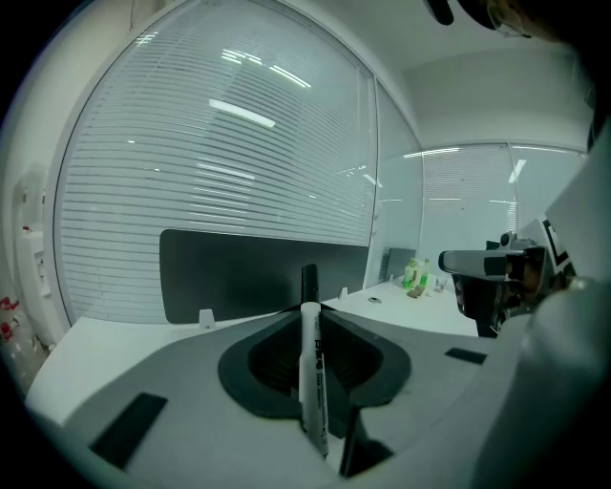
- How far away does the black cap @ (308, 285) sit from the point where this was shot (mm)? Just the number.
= 117
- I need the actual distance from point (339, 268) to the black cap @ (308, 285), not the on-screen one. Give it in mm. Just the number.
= 493
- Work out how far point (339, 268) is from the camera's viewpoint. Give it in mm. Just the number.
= 585
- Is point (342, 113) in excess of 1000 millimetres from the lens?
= no
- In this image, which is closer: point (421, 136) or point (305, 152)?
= point (305, 152)
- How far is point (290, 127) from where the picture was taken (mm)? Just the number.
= 414
